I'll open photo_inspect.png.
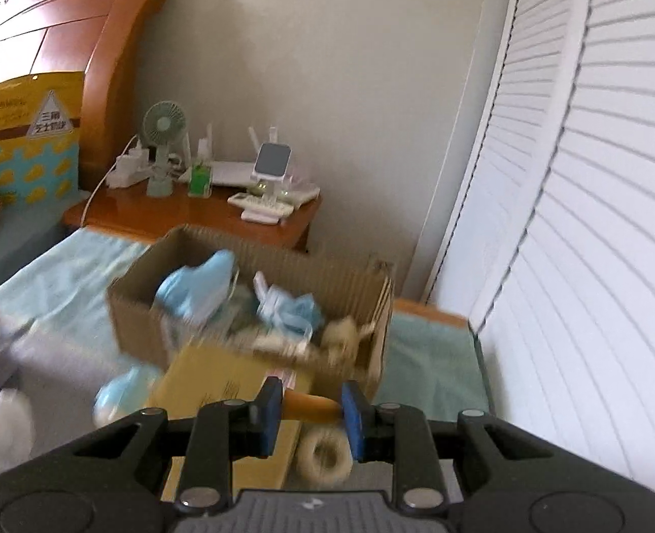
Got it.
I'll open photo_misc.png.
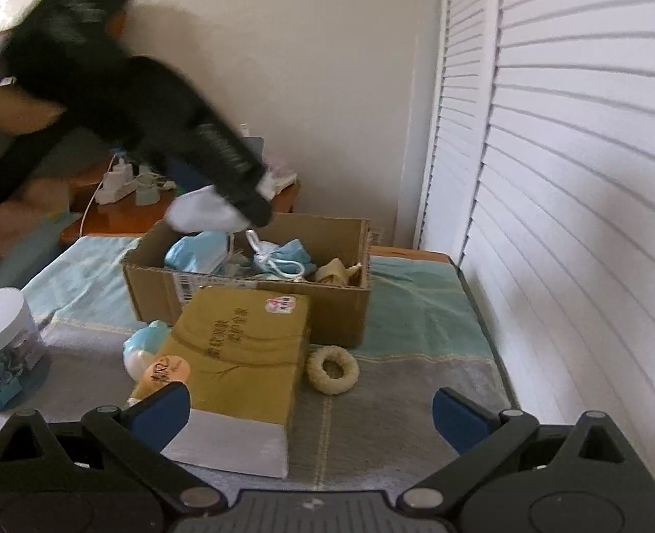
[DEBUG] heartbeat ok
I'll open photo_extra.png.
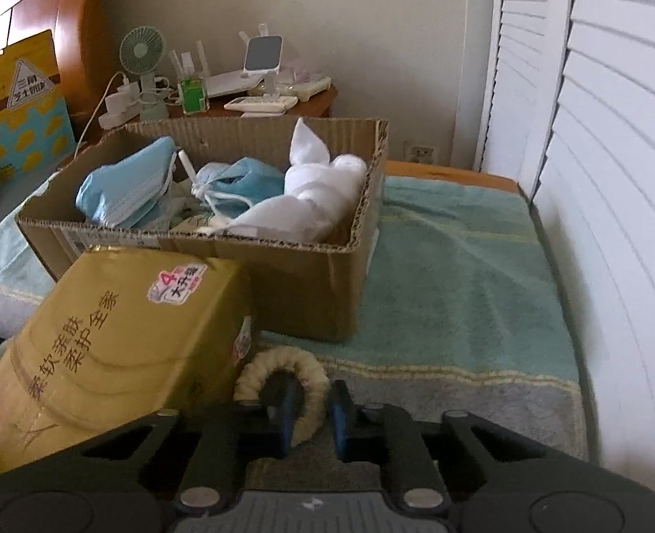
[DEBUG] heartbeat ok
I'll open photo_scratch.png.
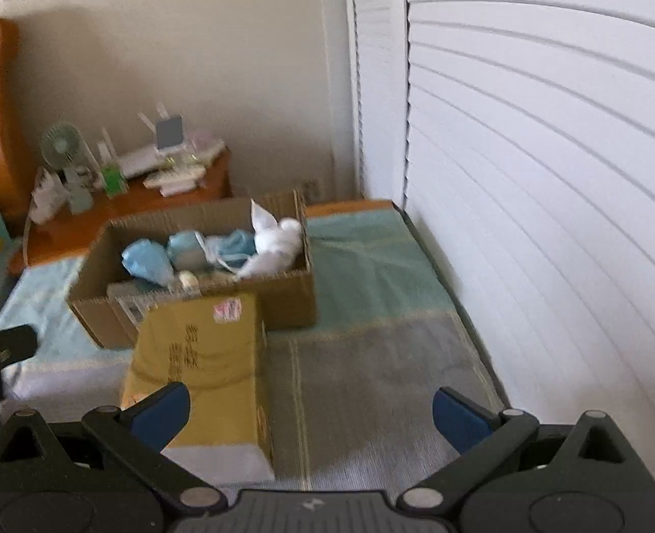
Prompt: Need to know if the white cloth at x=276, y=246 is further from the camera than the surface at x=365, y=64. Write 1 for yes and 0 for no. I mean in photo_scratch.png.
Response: 0

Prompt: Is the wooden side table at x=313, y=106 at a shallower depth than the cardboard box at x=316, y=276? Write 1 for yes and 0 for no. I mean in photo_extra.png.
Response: 0

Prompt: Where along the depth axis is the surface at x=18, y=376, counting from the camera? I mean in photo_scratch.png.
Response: 0.297 metres.

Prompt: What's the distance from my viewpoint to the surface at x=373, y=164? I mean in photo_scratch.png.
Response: 0.831 metres.

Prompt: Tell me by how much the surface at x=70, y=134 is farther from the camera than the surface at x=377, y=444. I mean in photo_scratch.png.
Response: 0.412 metres.

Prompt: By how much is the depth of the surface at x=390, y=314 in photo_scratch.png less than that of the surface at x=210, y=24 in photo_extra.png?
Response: 0.404 metres.

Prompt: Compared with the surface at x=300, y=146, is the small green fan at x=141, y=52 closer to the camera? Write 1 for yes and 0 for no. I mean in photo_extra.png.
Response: 0

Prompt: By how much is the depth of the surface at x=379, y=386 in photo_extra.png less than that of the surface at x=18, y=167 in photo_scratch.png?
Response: 0.515 metres.

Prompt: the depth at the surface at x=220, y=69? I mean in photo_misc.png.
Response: 0.883 metres.

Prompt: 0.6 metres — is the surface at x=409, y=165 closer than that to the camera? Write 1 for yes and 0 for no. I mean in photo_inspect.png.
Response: 0

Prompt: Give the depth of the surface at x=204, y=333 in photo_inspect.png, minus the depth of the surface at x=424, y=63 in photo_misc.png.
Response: -0.575 metres.

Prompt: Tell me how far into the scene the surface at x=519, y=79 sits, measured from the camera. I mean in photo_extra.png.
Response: 0.470 metres.

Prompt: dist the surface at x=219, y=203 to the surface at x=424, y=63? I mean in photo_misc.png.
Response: 0.861 metres.

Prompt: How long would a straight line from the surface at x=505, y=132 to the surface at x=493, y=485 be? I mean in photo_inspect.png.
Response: 0.716 metres.

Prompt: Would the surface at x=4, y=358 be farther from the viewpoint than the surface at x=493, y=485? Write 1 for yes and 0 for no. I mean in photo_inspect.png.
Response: 1

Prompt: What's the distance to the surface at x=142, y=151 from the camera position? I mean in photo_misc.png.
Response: 0.148 metres.

